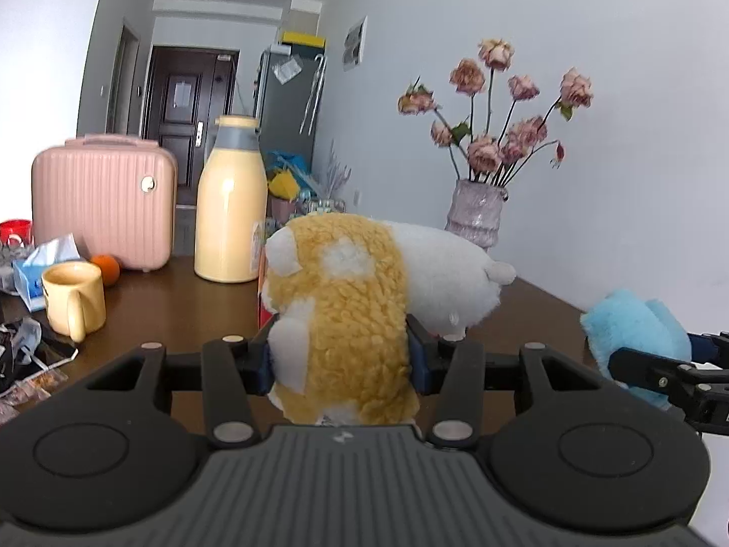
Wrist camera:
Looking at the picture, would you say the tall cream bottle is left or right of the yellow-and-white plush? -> left
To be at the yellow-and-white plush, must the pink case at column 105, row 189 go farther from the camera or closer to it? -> closer
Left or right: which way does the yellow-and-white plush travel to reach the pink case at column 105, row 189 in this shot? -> left
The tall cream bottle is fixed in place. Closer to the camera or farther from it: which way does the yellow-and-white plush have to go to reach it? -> farther
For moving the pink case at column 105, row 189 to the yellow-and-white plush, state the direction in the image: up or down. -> down
